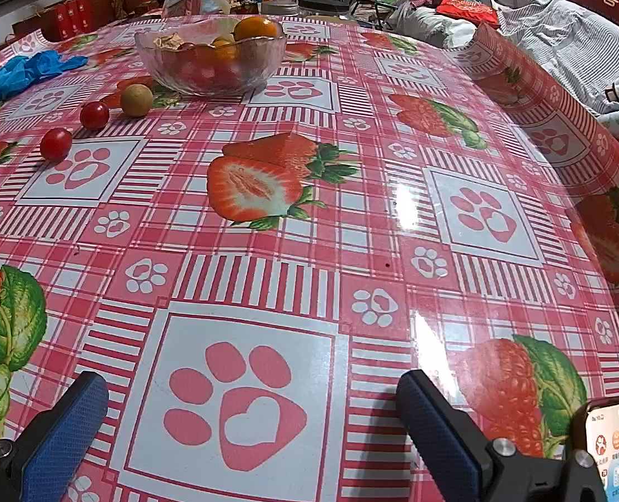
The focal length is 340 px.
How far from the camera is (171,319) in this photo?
0.120 meters

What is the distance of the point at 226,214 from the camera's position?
0.526 ft

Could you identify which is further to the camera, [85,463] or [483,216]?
[483,216]

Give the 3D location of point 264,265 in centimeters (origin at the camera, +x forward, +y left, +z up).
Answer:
(14.2, 1.9, -0.6)

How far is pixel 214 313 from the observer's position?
125 mm

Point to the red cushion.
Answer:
(617, 0)

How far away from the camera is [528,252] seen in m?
0.175

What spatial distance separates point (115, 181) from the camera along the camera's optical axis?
17.0 cm

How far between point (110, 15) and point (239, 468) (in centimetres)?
271.9

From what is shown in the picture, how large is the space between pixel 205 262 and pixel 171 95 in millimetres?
184

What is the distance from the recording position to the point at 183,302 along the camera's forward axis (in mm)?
126

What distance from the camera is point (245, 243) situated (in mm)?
149

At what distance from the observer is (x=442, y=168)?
214 mm

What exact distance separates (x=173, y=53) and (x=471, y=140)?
0.788 feet

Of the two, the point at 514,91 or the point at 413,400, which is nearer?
the point at 413,400

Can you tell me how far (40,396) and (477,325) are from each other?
0.598ft

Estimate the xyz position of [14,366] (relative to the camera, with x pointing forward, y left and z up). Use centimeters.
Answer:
(9.3, 11.7, -4.5)

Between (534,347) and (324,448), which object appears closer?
(324,448)
